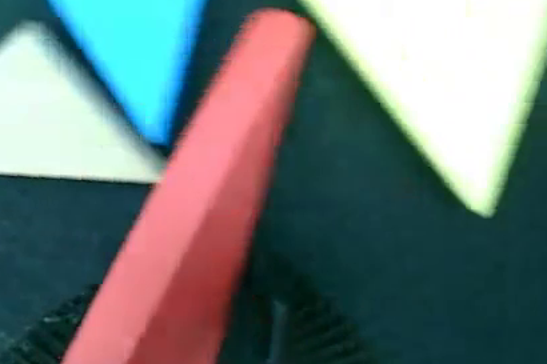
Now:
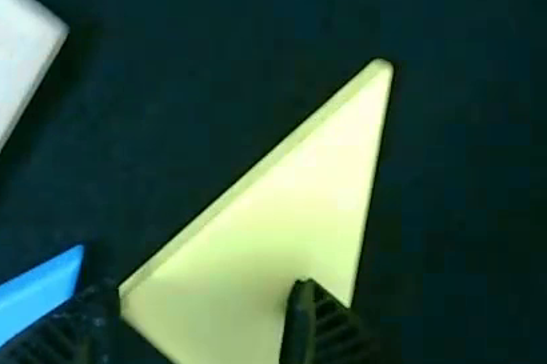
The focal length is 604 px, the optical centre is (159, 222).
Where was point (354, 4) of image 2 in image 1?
out of view
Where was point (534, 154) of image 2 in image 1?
out of view
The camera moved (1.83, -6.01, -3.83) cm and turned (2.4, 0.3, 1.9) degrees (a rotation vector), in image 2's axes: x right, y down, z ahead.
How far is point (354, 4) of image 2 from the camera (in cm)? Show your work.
Match in image 1: out of view, so can't triangulate
Depth by eye ≈ 10.8 cm
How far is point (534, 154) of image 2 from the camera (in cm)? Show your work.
Match in image 1: out of view, so can't triangulate
Depth by eye ≈ 12.0 cm
